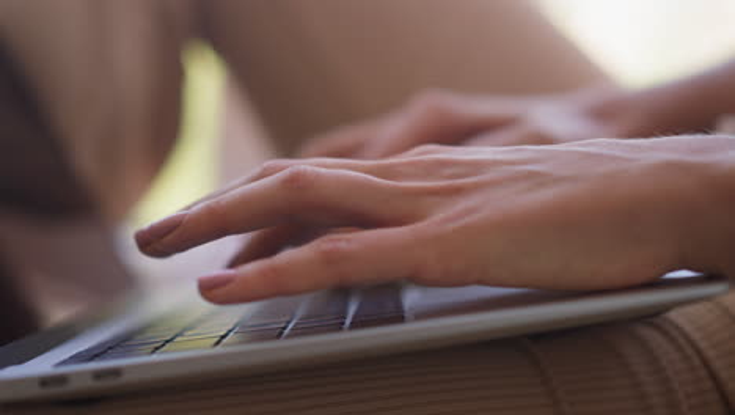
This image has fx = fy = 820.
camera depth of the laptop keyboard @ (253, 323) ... 9.7 inches.
